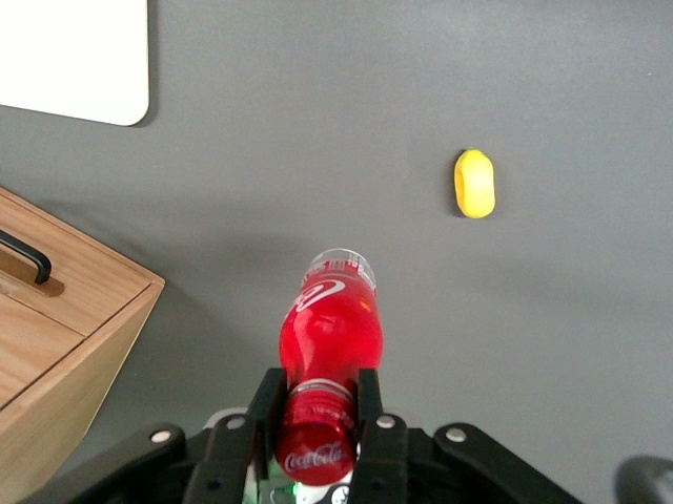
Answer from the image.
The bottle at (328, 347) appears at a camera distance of 17 cm.
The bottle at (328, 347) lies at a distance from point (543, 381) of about 60 cm.
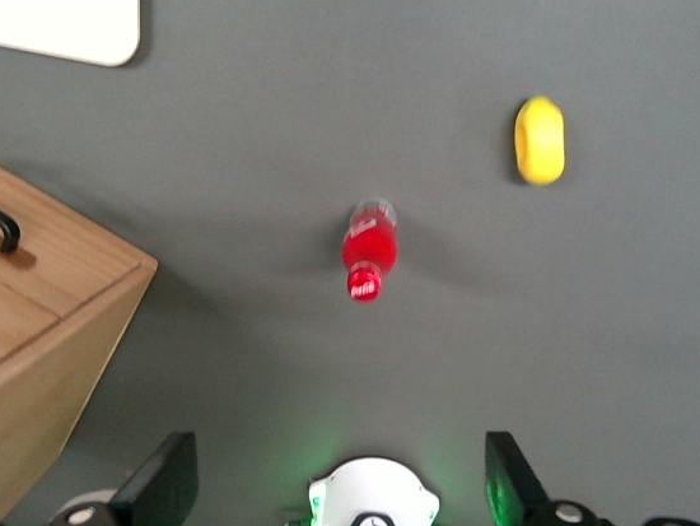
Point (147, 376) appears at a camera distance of 66 cm.
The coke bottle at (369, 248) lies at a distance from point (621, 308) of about 35 cm.
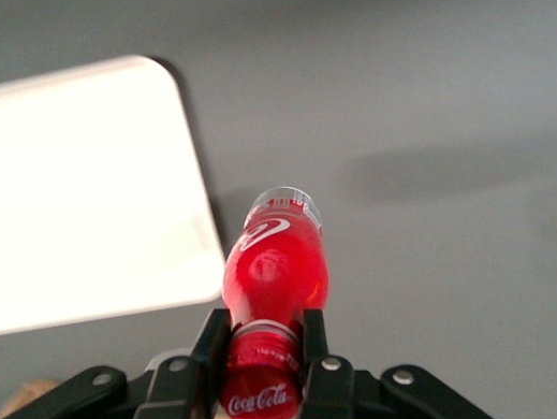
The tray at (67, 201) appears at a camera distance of 44 cm.
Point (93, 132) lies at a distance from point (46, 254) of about 15 cm.
